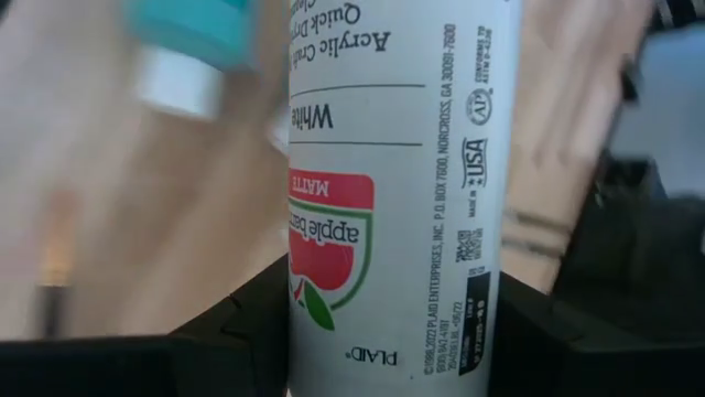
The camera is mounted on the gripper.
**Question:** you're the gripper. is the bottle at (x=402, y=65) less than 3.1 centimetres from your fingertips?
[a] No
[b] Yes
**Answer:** a

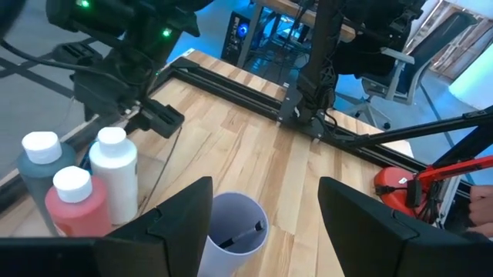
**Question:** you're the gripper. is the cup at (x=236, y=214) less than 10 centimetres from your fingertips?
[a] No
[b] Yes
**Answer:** a

